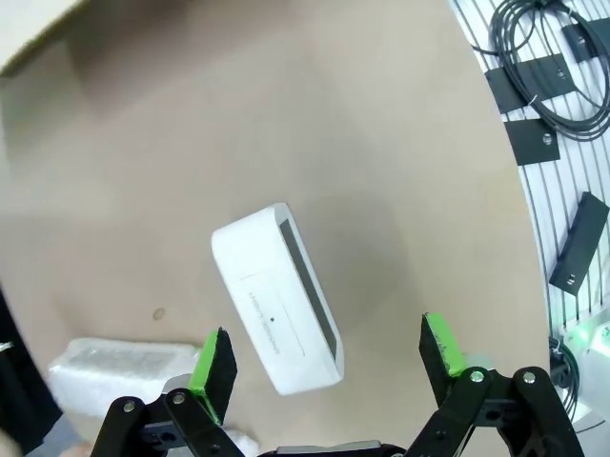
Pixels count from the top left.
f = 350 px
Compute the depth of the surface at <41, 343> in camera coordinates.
32.6 centimetres
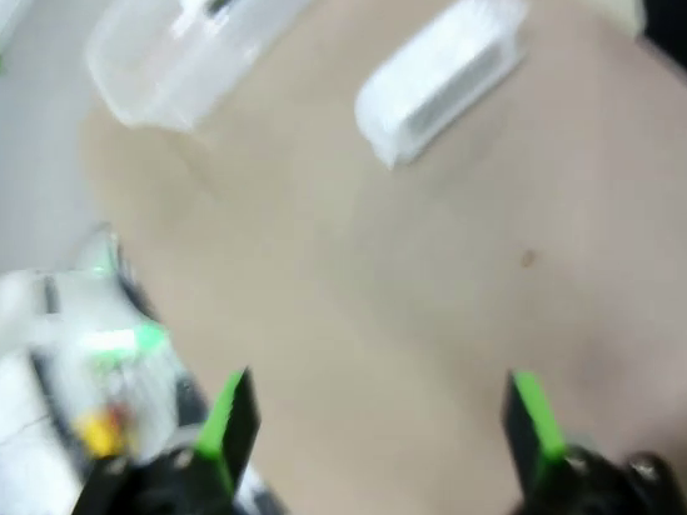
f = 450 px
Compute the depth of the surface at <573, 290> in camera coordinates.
35.2 centimetres
